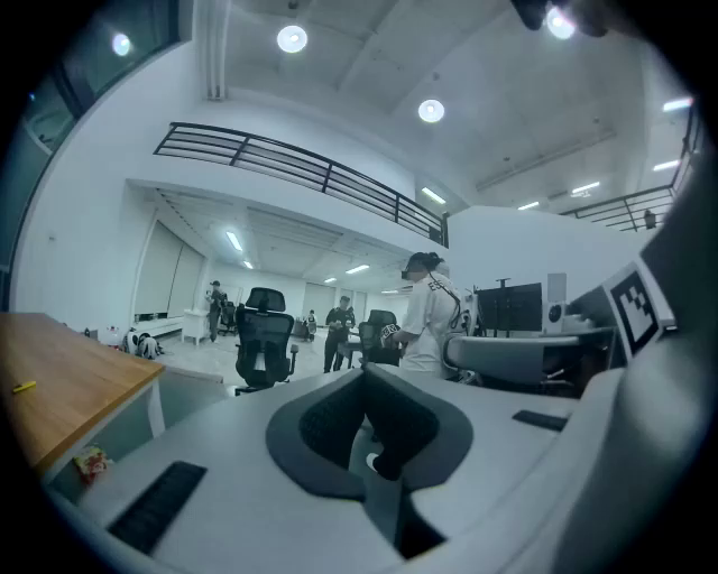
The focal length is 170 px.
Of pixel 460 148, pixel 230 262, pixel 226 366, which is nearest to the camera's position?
pixel 226 366

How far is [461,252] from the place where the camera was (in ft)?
10.310

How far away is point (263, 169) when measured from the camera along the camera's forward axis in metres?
2.014

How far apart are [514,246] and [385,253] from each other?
2560mm

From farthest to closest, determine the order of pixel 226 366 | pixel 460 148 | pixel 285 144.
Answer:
pixel 460 148
pixel 226 366
pixel 285 144

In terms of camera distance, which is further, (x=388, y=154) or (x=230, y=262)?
(x=230, y=262)

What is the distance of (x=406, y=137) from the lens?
280.6cm

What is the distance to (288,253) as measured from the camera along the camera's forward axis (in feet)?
14.040

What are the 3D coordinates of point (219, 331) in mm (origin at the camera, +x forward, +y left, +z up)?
(4390, 4531, -1462)

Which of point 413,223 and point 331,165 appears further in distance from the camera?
point 413,223

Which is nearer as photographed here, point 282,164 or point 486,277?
point 282,164

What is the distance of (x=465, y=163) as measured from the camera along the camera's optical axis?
3.135 metres

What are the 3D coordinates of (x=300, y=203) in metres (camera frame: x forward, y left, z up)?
(2.119, 0.841, 1.128)

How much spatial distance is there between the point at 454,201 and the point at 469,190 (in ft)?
1.731

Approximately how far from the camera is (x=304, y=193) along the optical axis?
2.143 metres

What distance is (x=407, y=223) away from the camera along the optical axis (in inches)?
133.46

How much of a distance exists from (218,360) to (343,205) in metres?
3.677

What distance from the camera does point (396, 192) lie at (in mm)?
3099

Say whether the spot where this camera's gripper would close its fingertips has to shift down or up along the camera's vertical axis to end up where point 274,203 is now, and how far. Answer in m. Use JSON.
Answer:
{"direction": "up", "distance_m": 1.134}

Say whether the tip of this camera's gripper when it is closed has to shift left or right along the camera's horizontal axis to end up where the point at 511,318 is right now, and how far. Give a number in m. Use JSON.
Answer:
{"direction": "right", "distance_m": 2.439}

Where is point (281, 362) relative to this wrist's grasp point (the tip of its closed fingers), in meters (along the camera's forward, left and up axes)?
(1.250, 0.728, -0.638)

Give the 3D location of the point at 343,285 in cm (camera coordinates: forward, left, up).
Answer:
(642.1, 67.4, 1.0)

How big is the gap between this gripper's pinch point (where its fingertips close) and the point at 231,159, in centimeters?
312.5

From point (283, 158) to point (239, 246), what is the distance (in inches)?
84.72

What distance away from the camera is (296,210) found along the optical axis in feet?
6.900

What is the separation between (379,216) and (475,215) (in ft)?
6.728

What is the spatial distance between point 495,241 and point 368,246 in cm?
247.4
